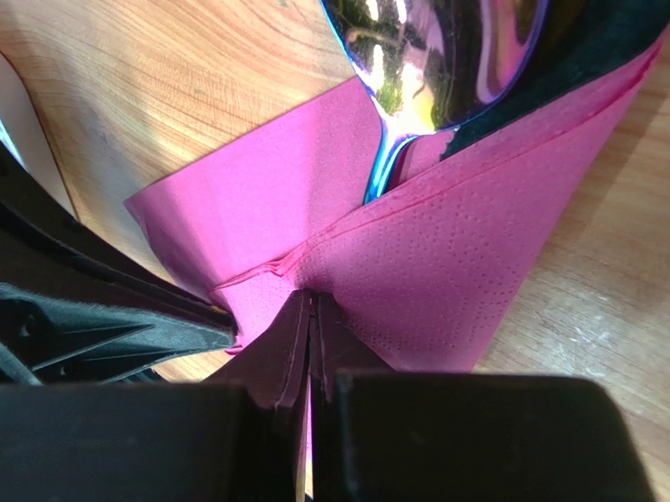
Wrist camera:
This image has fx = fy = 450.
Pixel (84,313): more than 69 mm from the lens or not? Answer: yes
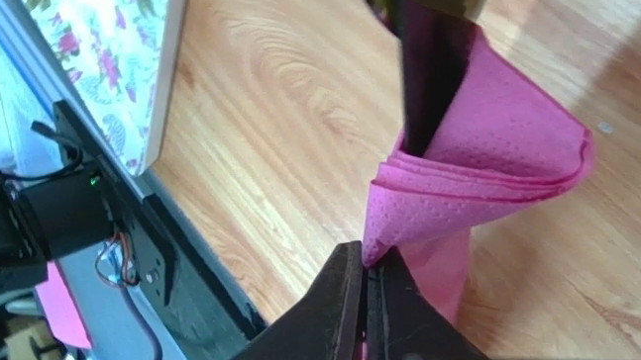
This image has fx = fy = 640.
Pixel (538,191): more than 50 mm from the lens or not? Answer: yes
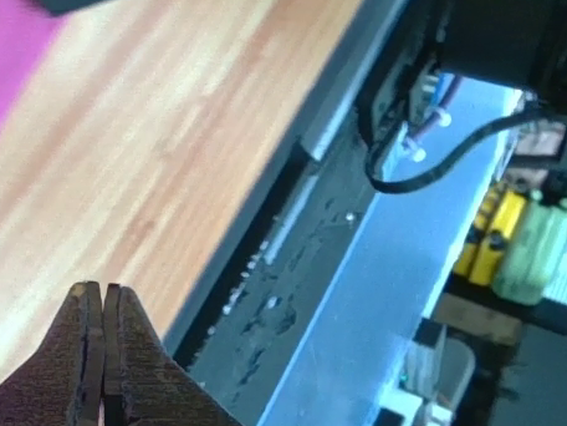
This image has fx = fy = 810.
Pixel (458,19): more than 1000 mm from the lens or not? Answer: no
